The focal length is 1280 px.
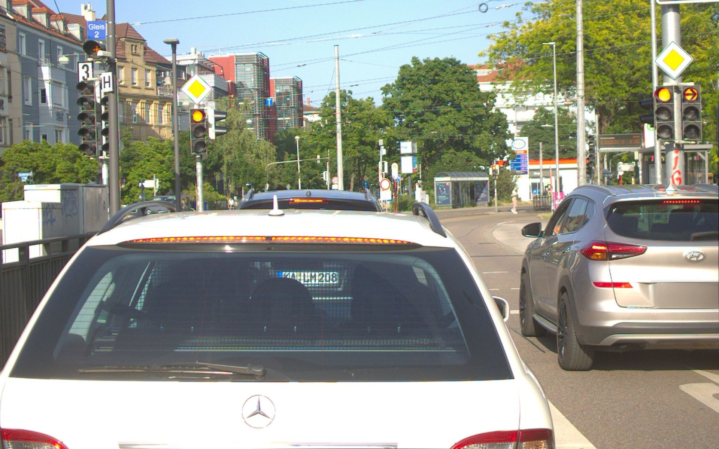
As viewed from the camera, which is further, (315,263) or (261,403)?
(315,263)

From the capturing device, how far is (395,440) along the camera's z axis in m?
3.30

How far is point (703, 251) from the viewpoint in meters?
10.4

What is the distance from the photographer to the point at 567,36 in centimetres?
6725

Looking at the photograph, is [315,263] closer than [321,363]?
No

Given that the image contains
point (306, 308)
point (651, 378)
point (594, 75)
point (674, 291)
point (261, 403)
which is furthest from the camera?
point (594, 75)

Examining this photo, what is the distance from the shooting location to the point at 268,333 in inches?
134

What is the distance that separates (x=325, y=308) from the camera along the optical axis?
366 cm

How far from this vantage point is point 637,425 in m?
8.77

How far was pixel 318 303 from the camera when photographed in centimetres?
356

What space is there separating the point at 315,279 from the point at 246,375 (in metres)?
0.40

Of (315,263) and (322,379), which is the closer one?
(322,379)

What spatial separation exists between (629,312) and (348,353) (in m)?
7.43

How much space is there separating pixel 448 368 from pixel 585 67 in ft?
226

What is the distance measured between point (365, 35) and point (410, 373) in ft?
182

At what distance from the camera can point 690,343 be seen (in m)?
10.4

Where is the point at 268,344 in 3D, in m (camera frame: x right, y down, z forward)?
(-0.23, 0.33, 3.40)

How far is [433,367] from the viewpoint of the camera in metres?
3.34

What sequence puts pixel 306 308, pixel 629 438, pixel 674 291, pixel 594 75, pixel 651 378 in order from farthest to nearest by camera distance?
pixel 594 75 → pixel 651 378 → pixel 674 291 → pixel 629 438 → pixel 306 308

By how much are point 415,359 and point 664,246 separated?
23.2ft

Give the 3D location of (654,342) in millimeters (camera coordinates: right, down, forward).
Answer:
(2408, 991, 10405)

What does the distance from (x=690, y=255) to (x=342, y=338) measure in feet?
24.6

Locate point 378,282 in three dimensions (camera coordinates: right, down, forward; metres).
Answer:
(0.06, 0.17, 3.60)
